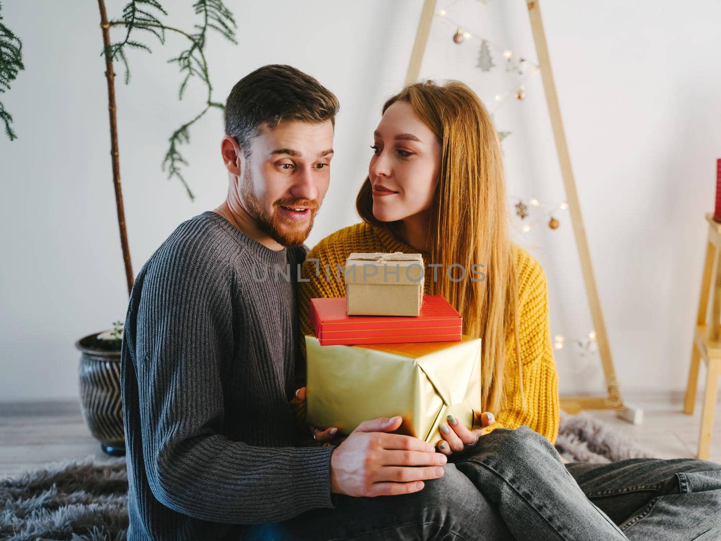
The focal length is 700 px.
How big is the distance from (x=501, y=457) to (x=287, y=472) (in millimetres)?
325

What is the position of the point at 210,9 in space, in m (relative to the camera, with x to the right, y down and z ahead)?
(-0.45, -0.78, 2.10)

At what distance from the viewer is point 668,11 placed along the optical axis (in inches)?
88.2

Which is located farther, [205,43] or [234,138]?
[205,43]

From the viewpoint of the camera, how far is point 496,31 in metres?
2.25

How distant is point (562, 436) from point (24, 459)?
1590 mm

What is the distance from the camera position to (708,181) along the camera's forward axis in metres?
2.34

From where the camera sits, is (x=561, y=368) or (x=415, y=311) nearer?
(x=415, y=311)

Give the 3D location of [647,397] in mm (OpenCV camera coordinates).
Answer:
(1013, 448, 2471)

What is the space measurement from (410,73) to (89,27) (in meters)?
1.01

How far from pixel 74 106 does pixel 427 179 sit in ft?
4.51

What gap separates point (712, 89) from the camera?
227 cm

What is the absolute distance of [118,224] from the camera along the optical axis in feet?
7.07

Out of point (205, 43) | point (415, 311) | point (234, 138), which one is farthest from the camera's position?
point (205, 43)

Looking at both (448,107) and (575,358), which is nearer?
(448,107)

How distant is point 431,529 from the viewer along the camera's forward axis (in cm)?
100

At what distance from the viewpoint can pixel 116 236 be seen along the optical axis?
2.31 m

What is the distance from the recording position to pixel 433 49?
2.26 meters

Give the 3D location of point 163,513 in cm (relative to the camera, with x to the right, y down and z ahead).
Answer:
(-30, 38, 109)

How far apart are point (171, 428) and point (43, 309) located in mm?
1563

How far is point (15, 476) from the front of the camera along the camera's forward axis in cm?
186

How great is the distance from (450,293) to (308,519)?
1.82ft

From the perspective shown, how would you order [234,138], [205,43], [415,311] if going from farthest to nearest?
1. [205,43]
2. [234,138]
3. [415,311]
